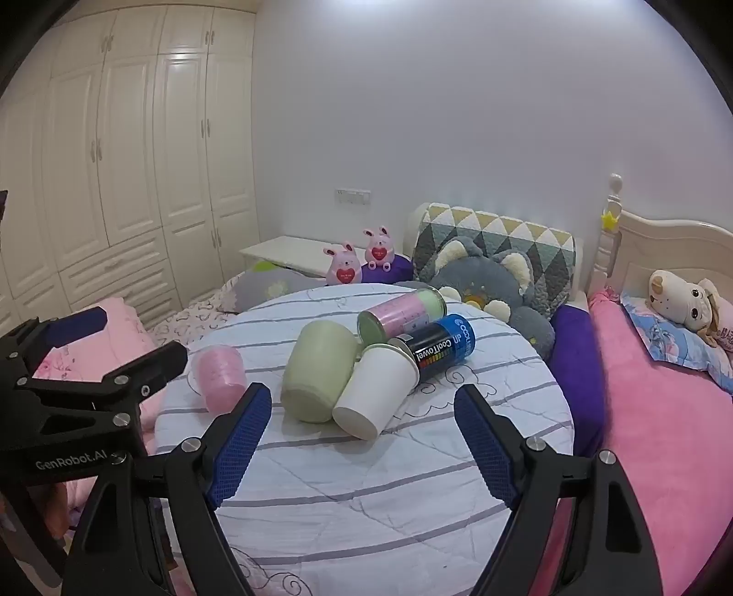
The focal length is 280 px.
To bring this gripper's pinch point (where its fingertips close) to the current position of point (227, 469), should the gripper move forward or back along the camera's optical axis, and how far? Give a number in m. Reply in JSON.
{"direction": "back", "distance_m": 0.058}

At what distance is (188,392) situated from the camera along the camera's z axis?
318 mm

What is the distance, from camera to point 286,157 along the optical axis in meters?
1.627

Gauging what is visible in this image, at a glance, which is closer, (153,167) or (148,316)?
(153,167)

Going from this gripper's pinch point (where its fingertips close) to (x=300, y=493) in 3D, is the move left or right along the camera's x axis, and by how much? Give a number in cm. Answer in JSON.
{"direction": "left", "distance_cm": 5.7}

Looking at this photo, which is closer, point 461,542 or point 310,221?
point 461,542

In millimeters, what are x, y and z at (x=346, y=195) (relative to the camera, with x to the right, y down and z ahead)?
(-84, -675, 1513)

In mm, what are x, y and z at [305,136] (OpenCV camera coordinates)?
(-346, -1099, 1473)

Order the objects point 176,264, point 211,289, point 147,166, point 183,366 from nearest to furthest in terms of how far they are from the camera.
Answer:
1. point 183,366
2. point 147,166
3. point 176,264
4. point 211,289

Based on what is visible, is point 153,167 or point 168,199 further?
point 168,199

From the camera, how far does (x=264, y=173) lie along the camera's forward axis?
180.1cm

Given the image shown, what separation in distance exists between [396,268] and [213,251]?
145.6 cm

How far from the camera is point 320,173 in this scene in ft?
5.048

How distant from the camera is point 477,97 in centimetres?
87.0

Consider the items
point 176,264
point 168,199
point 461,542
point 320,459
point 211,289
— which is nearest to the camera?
point 461,542

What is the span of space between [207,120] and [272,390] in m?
2.008

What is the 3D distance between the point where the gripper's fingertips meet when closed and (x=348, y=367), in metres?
0.185

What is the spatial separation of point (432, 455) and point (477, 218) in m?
1.039

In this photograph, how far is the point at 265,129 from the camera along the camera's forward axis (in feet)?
5.287

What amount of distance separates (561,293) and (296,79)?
187.4 centimetres

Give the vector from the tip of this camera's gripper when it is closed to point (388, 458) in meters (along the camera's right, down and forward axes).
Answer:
(0.025, 0.106, 0.124)

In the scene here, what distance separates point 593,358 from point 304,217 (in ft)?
5.694

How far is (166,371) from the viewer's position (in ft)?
0.368

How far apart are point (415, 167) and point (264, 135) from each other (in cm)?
120.2

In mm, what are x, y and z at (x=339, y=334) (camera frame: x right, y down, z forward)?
(-25, 24, 329)

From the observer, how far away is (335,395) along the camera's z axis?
0.278 meters

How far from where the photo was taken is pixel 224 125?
1.504 metres
